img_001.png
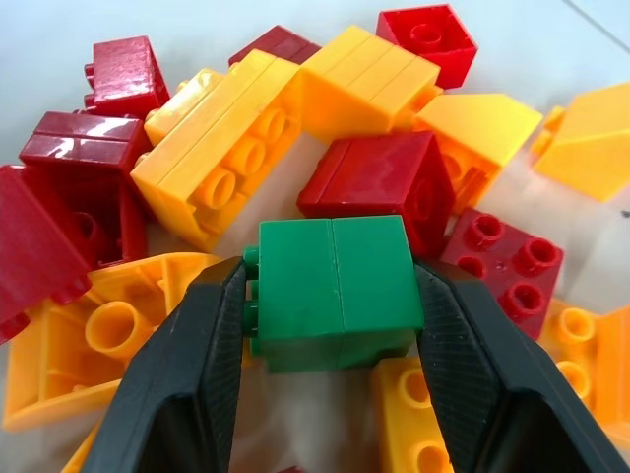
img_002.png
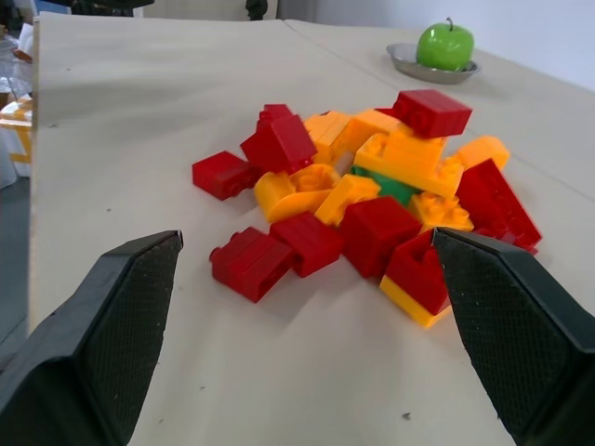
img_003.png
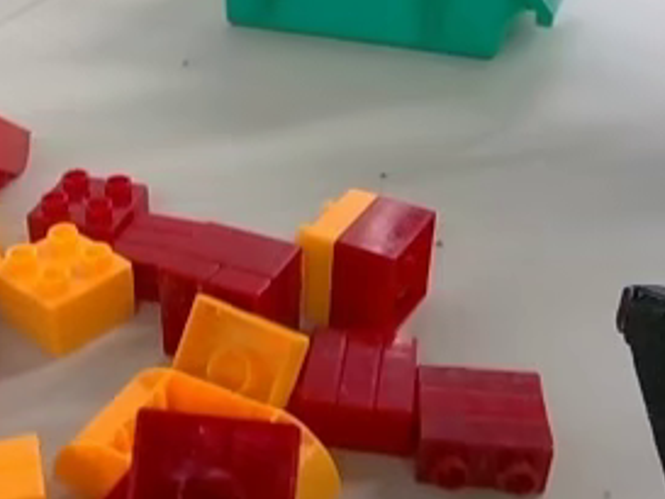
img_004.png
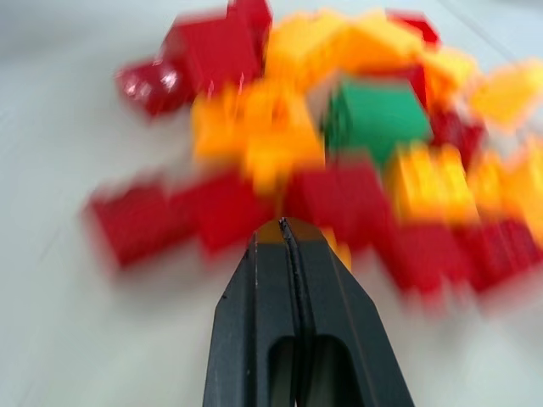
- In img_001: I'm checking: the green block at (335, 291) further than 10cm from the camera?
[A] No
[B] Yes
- [A] No
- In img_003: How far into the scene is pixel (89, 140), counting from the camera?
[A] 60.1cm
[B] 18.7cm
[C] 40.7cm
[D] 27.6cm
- [C] 40.7cm
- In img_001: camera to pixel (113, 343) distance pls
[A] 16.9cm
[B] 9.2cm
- [B] 9.2cm
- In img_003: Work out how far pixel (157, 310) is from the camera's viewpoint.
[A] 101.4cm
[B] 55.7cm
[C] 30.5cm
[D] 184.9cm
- [C] 30.5cm
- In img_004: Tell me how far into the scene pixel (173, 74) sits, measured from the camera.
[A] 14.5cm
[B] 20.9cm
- [A] 14.5cm
